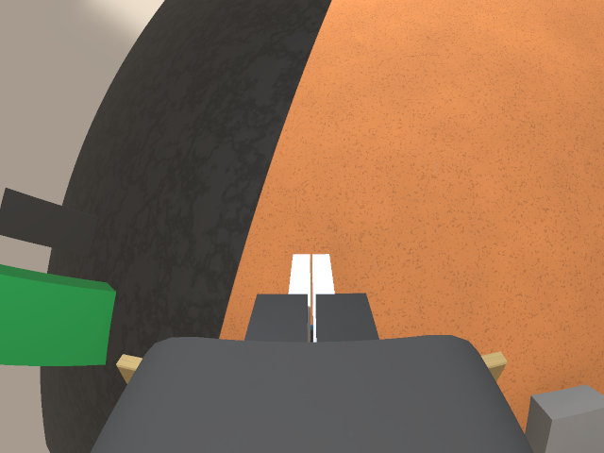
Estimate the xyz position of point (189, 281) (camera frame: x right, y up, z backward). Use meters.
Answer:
(-0.621, -0.304, -1.490)

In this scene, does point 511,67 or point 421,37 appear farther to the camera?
point 421,37

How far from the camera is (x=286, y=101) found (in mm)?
1469

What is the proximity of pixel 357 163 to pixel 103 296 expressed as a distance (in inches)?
88.09

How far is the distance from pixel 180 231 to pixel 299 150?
158.2 centimetres

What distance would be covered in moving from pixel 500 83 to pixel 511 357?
16.9 cm

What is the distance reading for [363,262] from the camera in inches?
6.47

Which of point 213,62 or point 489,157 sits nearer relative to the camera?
point 489,157

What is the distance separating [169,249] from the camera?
64.05 inches

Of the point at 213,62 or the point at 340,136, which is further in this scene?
the point at 213,62

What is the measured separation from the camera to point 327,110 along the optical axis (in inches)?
7.90

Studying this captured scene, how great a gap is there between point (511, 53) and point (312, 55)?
16.4 centimetres

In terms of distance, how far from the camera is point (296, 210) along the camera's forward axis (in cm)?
19.3

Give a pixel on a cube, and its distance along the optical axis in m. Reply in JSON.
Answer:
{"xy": [556, 414], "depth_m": 0.072}

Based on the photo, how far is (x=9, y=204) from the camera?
4.750 ft

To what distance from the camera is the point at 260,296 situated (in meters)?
0.104

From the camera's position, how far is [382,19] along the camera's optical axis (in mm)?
199

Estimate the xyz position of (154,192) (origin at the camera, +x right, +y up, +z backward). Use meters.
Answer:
(-1.039, 0.236, -1.844)
